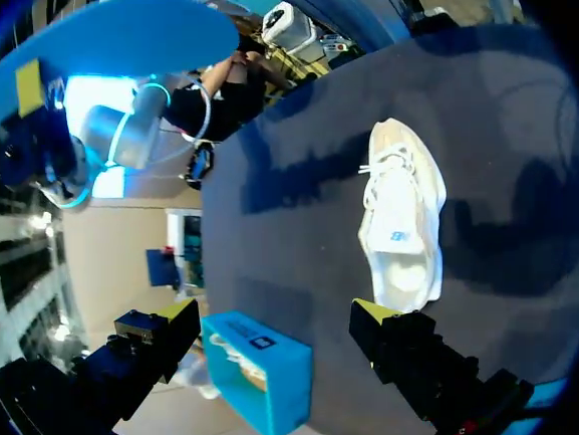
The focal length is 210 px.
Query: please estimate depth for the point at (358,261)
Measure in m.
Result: I'd say 0.368 metres.
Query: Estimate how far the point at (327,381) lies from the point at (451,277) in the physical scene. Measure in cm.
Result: My estimate is 36.7 centimetres.
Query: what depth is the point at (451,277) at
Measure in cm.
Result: Estimated at 24.2 centimetres.
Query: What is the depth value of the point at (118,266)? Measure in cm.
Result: Its depth is about 162.4 centimetres.
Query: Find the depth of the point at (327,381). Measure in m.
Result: About 0.391 metres.
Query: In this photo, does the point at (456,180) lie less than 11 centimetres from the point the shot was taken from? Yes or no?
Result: No
